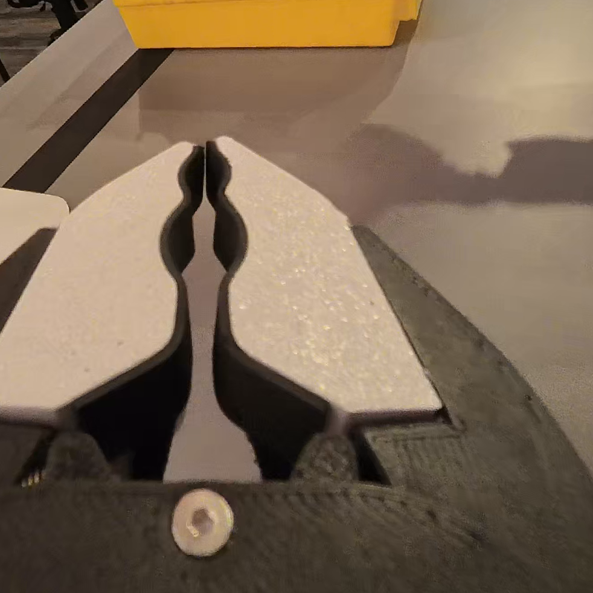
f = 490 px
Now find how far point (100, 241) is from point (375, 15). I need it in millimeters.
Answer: 376 millimeters
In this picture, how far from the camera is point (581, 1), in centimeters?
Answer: 40.7 centimeters
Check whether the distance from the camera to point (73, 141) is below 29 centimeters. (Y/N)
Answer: N
